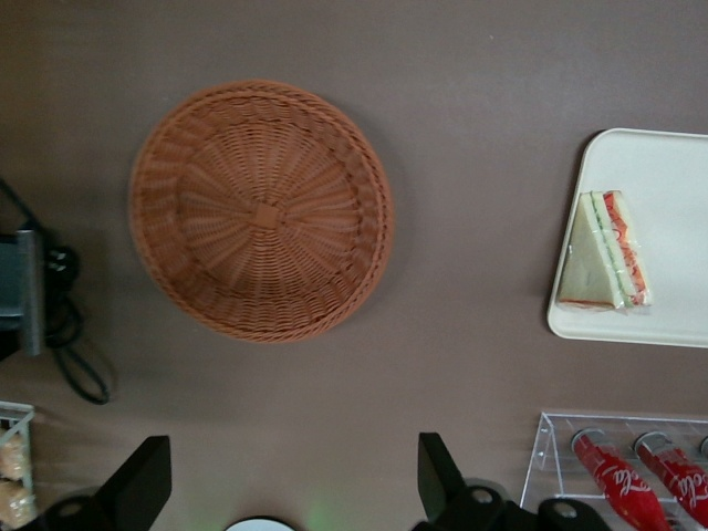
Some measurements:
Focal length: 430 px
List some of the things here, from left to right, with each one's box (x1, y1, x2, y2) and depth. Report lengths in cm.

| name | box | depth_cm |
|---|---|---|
| round wicker basket | [131, 81, 393, 342] | 52.2 |
| white tray | [548, 128, 708, 347] | 51.3 |
| wrapped sandwich | [559, 190, 653, 309] | 47.3 |
| red soda bottle | [571, 428, 671, 531] | 52.3 |
| red soda bottle | [634, 431, 708, 527] | 54.8 |

